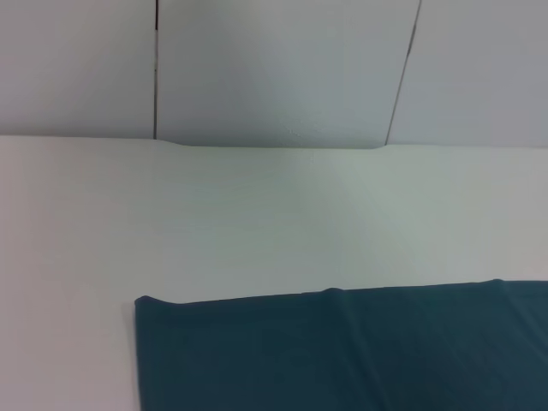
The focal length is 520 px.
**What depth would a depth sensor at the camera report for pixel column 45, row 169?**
0.658m

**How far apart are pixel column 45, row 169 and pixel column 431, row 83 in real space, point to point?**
0.592m

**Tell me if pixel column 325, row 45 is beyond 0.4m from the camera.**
yes

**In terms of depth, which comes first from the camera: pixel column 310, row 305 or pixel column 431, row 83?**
pixel column 310, row 305

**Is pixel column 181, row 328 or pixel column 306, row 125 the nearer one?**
pixel column 181, row 328

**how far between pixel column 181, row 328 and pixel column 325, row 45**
0.506m

